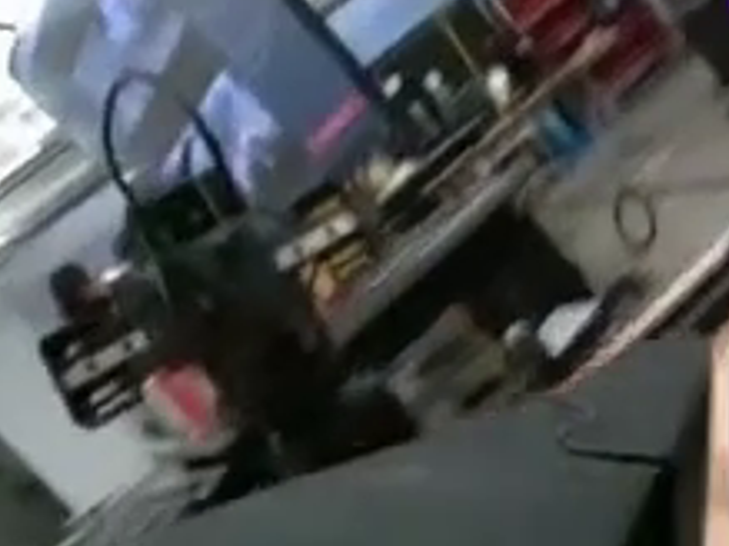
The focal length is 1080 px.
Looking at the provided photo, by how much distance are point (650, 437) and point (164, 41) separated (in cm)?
122.2

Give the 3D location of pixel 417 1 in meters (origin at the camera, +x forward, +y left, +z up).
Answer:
(4.427, -0.219, 1.105)

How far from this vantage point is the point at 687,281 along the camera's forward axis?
2.836 feet

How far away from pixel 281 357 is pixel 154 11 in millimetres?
630

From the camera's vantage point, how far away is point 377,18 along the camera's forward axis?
443.7cm

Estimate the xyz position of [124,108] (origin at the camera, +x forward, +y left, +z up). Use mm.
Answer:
(1430, 284, 206)

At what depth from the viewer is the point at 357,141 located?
1094mm

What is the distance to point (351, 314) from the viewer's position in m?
2.08

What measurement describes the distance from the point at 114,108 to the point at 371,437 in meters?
0.82

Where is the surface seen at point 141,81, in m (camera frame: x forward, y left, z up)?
(1.348, 0.250, 0.226)

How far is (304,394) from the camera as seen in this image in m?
0.74

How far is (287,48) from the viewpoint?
3.518 feet

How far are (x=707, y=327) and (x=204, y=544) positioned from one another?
0.79 m

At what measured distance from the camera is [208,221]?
676 millimetres

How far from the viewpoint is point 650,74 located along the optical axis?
4568 millimetres

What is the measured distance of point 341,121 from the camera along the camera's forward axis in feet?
3.58
